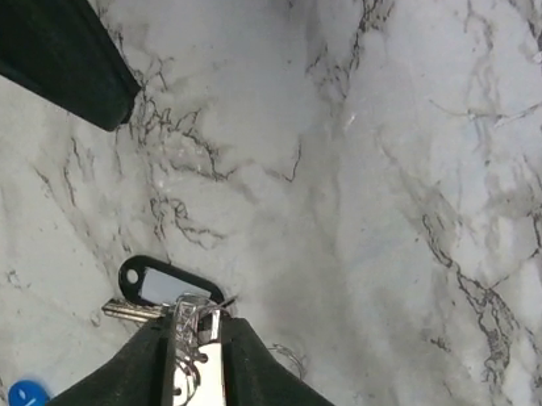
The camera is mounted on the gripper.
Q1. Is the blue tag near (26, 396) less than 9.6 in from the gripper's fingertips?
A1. Yep.

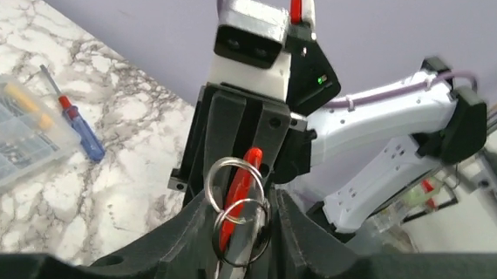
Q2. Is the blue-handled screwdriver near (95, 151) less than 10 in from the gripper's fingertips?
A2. Nope.

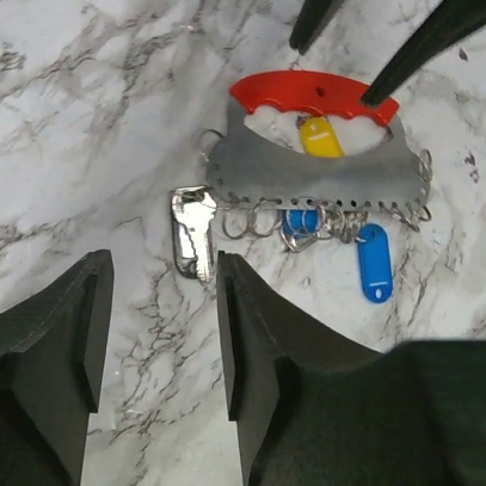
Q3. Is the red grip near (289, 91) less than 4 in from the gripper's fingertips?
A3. Nope.

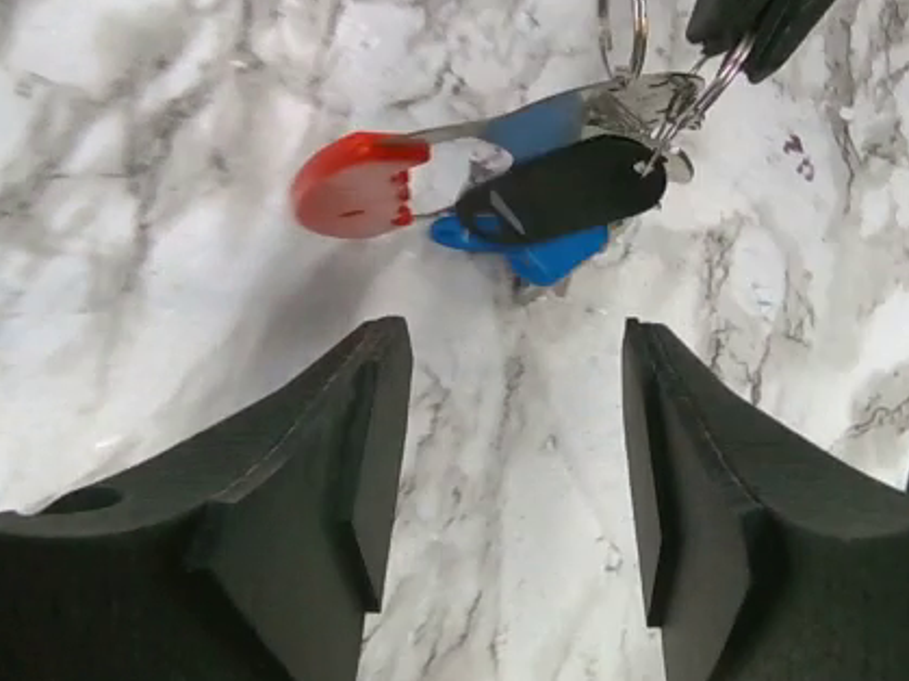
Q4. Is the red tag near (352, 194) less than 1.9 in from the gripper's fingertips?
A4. Nope.

